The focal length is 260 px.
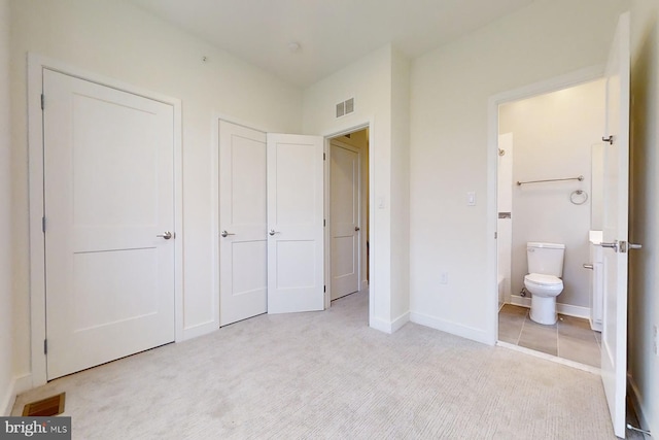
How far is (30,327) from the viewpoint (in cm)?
168

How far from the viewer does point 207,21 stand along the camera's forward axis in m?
2.23

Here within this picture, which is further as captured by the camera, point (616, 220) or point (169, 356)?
point (169, 356)

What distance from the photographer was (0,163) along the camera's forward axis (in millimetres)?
1413

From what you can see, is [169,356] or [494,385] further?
[169,356]

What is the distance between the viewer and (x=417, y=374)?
1.81m

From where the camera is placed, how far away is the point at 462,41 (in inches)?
94.5

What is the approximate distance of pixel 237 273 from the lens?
2770 mm

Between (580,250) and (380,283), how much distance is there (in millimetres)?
2286

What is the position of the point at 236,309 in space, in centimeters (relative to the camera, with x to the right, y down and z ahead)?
(-98, 94, 275)

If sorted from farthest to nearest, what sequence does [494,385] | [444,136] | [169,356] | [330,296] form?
[330,296], [444,136], [169,356], [494,385]

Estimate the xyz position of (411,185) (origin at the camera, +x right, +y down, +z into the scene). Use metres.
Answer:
(0.86, -0.36, 2.75)

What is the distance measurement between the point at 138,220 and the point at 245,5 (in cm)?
190

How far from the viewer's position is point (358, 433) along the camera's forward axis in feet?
4.31

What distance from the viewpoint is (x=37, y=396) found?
62.9 inches

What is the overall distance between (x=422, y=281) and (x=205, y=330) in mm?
2181

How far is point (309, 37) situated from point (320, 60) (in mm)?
362

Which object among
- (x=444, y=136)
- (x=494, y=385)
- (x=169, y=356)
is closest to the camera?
(x=494, y=385)

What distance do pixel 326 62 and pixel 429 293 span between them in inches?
104

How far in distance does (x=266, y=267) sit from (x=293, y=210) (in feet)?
2.40

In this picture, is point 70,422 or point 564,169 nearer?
point 70,422

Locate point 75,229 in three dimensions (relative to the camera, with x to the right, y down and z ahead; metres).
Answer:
(-1.79, 0.07, 1.84)

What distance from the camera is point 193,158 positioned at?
2412mm
